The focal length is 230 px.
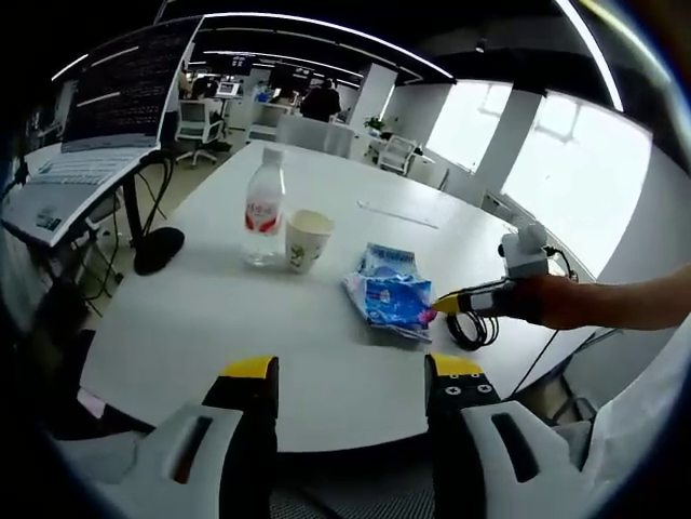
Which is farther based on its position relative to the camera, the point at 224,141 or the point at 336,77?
the point at 336,77

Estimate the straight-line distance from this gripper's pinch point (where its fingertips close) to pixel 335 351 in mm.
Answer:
153

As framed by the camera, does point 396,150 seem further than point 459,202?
Yes

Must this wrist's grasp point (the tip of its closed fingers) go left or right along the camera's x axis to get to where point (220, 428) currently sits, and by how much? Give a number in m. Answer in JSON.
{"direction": "left", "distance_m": 0.039}

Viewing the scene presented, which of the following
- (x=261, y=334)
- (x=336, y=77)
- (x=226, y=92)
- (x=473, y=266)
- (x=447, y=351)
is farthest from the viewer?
(x=336, y=77)

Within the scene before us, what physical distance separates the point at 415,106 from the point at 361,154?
3047 mm

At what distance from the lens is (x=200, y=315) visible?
22.7 centimetres

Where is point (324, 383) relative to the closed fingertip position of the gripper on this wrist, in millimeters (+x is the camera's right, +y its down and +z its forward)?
(-28, 88, 100)

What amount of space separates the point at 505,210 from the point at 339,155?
2.12 meters

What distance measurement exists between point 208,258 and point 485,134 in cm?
402.4

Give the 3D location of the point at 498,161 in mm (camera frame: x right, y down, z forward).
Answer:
(2103, -1385, 2583)

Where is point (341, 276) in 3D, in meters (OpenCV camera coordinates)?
(-0.018, 0.031, 0.381)

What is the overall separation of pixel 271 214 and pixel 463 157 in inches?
158.82

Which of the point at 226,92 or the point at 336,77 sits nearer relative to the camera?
the point at 226,92

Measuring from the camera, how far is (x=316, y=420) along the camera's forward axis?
186mm

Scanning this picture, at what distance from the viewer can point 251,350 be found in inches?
8.77

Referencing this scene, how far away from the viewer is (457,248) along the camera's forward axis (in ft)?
2.18

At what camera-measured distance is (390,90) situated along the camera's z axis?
477.0 cm

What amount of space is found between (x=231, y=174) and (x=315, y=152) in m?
0.59

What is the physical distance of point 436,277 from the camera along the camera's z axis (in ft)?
1.59

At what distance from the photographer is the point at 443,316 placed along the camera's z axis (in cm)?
38.3

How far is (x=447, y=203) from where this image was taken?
3.672 feet

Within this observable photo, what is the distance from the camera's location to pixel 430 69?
363.5 centimetres

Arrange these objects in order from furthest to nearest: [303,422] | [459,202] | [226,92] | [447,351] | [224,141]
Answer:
[224,141] > [226,92] > [459,202] > [447,351] > [303,422]

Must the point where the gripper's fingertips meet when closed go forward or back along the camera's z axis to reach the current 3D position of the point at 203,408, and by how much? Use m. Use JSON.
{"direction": "back", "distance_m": 0.069}

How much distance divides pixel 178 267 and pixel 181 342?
12.6cm

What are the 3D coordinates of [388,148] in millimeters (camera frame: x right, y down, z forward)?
(563, -1713, 3269)
